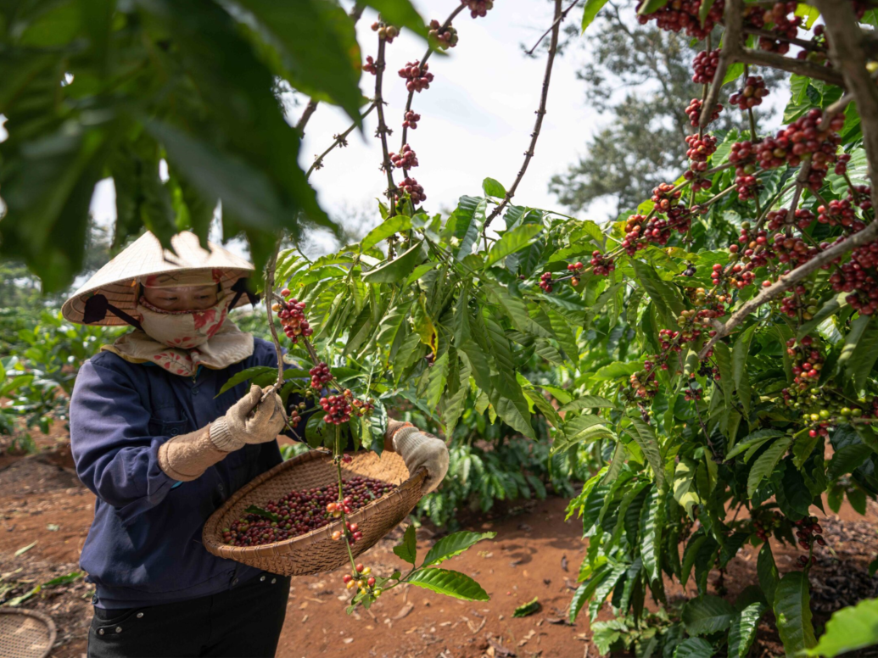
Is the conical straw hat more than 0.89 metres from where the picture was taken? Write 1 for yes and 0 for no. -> 1
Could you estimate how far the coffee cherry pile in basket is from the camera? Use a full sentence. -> From the viewpoint of this photo, the coffee cherry pile in basket is 1.58 metres away.
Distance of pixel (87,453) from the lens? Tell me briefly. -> The image puts pixel (87,453) at a depth of 1.43 metres.
